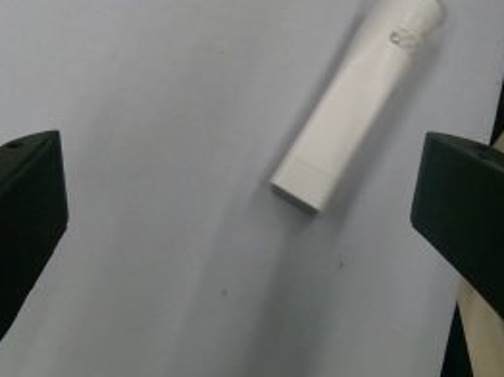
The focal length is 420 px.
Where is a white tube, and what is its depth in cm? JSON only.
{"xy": [360, 93], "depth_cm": 14.7}
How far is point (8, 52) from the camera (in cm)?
19.1
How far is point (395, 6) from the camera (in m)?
0.152
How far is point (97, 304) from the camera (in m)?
0.154
